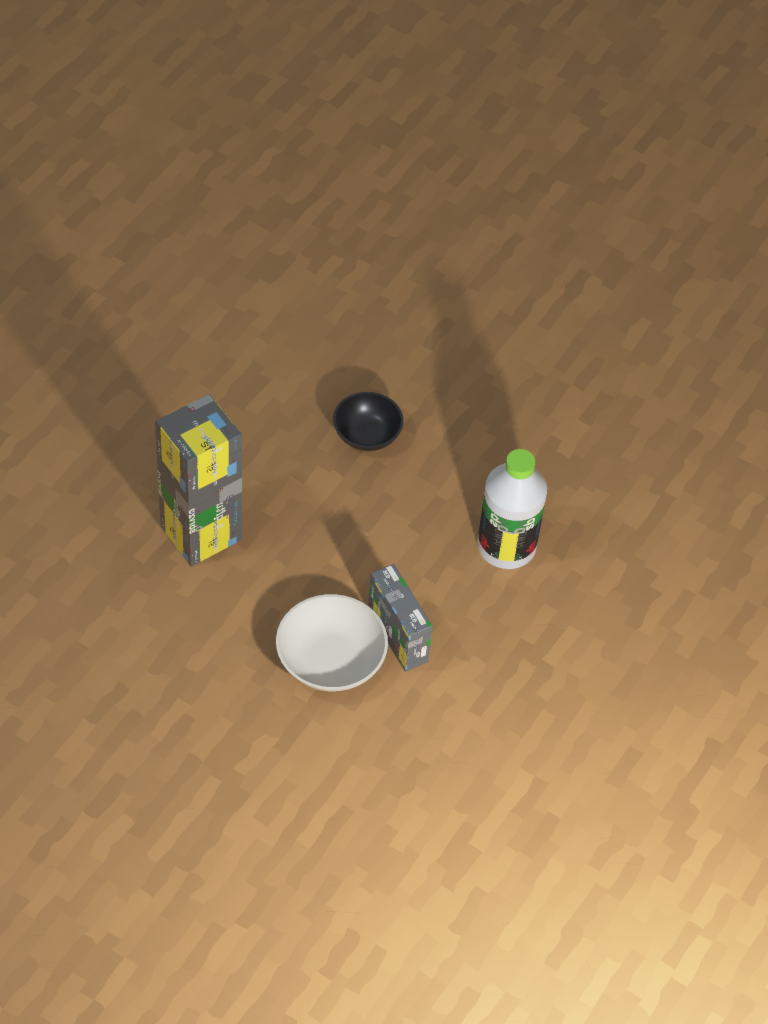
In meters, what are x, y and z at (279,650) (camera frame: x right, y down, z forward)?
(-0.109, 0.145, 2.381)

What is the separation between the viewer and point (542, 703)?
7.863 feet

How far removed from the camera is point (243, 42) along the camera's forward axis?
2.940 metres

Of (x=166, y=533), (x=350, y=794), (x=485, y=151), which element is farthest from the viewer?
(x=485, y=151)

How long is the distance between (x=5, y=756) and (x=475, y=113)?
3.494 feet

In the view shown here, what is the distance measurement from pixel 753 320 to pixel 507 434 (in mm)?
350

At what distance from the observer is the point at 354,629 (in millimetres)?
2428

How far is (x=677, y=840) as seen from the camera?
7.587 feet

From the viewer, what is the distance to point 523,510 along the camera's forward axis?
2403 mm

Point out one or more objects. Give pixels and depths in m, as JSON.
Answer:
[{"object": "bowl", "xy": [331, 642], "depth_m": 2.422}]

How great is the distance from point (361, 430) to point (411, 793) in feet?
1.516

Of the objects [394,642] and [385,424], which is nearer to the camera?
[394,642]

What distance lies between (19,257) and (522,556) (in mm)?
721

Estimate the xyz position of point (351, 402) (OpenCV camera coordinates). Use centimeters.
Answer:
(-3.7, -12.4, 258.6)

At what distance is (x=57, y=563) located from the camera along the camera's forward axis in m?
2.466

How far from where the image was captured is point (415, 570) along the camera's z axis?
248.5cm

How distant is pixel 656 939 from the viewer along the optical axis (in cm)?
224.9

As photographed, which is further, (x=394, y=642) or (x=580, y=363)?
(x=580, y=363)
